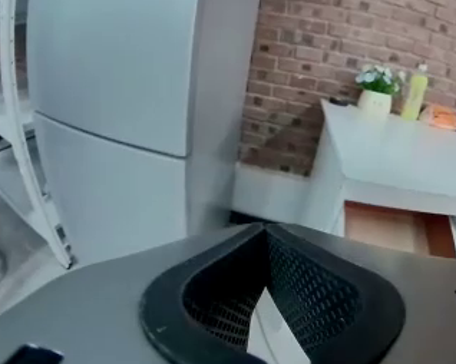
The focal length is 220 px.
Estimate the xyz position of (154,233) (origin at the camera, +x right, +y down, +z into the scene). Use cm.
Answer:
(-18.1, 12.9, 55.1)

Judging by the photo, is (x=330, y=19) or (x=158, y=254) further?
(x=330, y=19)

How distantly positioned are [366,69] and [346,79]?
4.57 inches

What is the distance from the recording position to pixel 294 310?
9.5cm

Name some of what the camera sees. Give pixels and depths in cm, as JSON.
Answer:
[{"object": "fridge", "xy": [141, 13], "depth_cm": 27.9}]

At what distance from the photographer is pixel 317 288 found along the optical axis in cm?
7.9

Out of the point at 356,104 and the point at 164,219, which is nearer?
the point at 164,219

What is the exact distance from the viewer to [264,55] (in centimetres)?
76.9

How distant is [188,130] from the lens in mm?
381

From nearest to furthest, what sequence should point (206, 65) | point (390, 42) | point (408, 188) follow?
1. point (408, 188)
2. point (206, 65)
3. point (390, 42)

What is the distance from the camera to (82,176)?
0.531 meters

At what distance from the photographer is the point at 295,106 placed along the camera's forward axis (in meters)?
0.846

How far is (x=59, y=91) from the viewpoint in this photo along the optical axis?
16.41 inches

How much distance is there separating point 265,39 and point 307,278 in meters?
0.894

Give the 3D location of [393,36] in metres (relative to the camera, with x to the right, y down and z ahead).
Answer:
(0.639, -0.527, 0.557)

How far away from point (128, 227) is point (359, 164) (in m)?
0.558

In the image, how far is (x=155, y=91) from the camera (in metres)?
0.343

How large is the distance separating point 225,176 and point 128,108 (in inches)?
20.21
